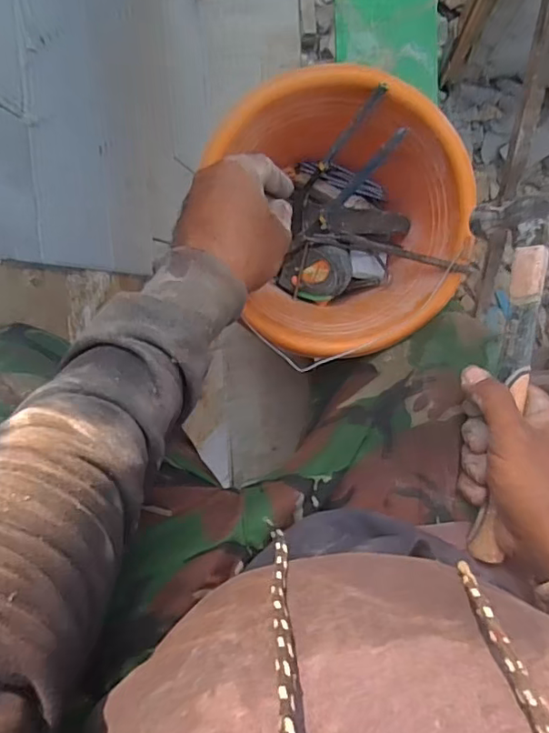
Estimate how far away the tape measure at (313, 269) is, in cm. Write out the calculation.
Opposite edges: (276, 279), (352, 278)
Actual span ≈ 8.6 cm
Span in pixels = √((352 - 276)² + (279 - 278)²) = 76 px
Focal length ≈ 560 px
Depth = focal length × actual span / span in pixels = 560 × 8.6 / 76 = 63.4 cm
